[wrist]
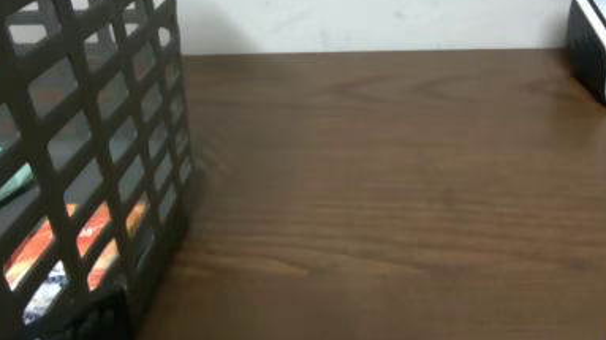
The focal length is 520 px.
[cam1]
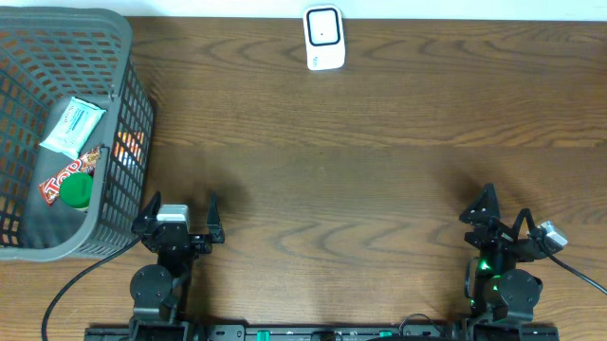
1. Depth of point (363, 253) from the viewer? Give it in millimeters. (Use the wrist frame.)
336 millimeters
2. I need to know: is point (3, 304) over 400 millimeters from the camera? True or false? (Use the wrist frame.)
false
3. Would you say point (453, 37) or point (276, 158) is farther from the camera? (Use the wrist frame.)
point (453, 37)
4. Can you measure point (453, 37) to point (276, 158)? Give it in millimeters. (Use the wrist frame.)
286 millimeters
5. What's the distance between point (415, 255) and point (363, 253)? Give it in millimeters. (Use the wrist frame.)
34 millimeters
